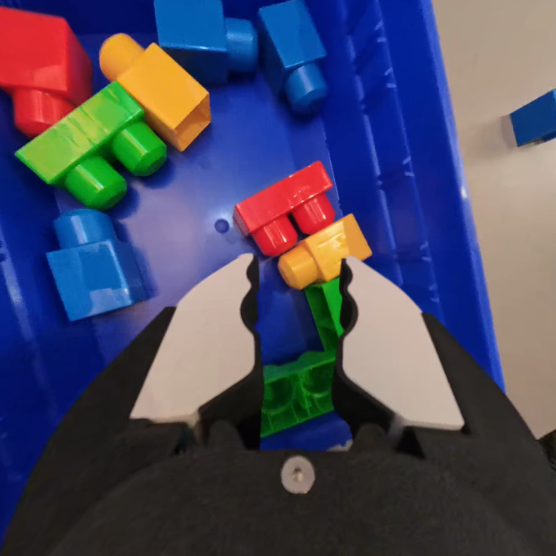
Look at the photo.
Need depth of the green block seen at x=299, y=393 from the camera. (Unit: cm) about 18.1 cm
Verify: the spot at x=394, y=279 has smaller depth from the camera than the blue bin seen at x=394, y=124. no
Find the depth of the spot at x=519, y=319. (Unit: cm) about 25.3 cm
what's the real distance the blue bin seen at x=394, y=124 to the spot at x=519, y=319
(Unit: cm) about 23.4 cm
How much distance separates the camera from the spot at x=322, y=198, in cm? about 18.7 cm
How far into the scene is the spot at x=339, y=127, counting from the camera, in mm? about 196 mm
